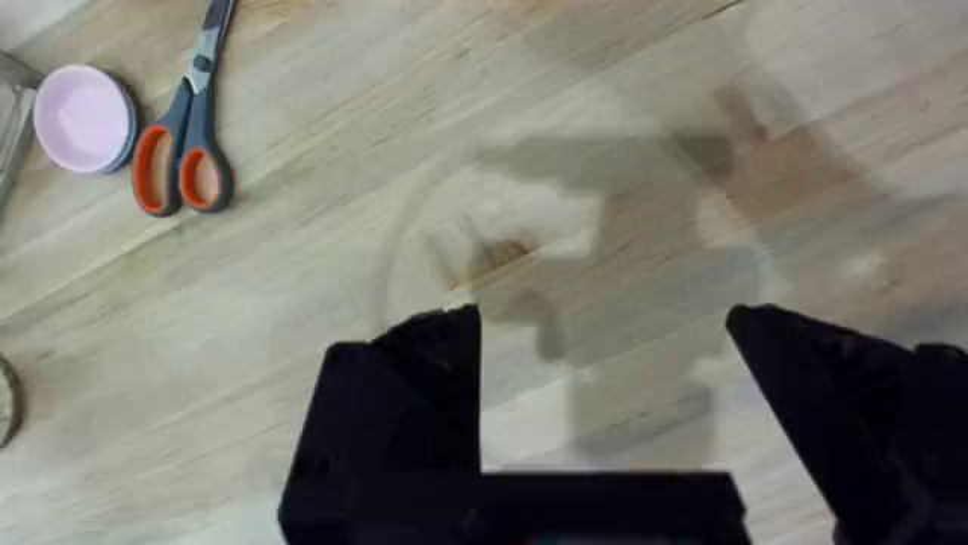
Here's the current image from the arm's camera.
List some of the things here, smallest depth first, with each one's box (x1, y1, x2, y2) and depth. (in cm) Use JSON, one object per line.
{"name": "scissors with orange-gray handles", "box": [133, 0, 234, 218], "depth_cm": 41.3}
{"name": "pink round lid", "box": [33, 65, 133, 174], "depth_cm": 42.3}

